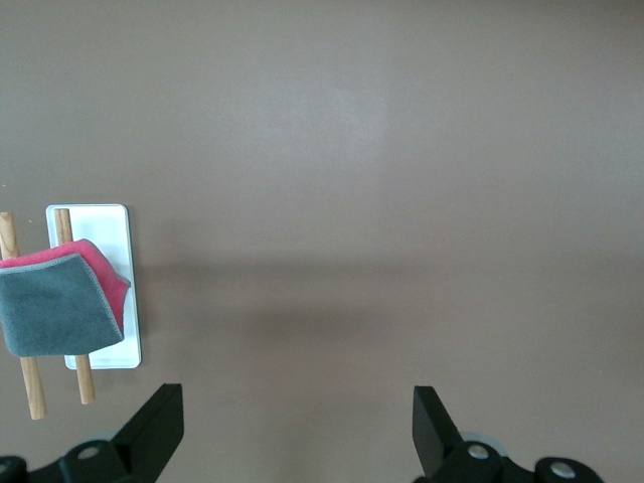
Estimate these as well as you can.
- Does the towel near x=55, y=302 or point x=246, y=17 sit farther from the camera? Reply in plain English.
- Given the towel near x=55, y=302 and point x=246, y=17, the farther one from the lens is point x=246, y=17.
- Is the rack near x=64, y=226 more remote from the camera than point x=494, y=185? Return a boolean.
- false
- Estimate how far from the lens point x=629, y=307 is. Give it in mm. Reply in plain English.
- The depth of point x=629, y=307 is 586 mm.
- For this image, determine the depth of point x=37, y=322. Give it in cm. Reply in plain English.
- Along the camera's viewing axis, point x=37, y=322 is 42.3 cm out.
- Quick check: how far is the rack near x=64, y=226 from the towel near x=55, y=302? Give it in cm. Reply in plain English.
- The distance of the rack near x=64, y=226 from the towel near x=55, y=302 is about 8.4 cm.
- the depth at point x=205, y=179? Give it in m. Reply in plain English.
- Point x=205, y=179 sits 0.532 m from the camera.
